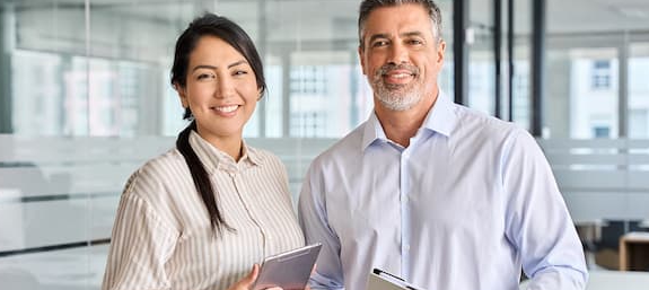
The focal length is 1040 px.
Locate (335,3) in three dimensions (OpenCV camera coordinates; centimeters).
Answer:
(7, -86, 633)

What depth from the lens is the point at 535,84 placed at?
8.82m

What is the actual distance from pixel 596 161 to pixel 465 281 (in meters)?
6.61

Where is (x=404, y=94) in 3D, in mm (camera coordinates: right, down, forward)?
(182, -115, 2352)

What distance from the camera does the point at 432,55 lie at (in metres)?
2.40

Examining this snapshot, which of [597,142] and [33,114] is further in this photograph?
[597,142]

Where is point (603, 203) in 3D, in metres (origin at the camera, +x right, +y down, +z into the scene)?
(2.34, 0.49, 8.73)

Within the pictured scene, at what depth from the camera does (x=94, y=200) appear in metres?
4.13

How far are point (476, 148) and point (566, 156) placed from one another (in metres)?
6.61

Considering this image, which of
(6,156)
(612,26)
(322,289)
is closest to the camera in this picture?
(322,289)

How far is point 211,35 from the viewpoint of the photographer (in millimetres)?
2330

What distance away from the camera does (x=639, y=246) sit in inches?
350

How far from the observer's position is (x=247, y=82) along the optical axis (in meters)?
2.35

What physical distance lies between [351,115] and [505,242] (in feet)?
13.5

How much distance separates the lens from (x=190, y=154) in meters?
2.33

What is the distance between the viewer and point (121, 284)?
216cm

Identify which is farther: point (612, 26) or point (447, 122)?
point (612, 26)

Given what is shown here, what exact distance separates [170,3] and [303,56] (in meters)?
1.45

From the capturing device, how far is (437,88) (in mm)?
2485

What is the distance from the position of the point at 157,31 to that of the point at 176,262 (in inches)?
98.8

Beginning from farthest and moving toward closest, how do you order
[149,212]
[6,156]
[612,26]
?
1. [612,26]
2. [6,156]
3. [149,212]

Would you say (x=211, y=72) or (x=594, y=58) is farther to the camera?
(x=594, y=58)

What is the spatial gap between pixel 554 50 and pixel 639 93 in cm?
77
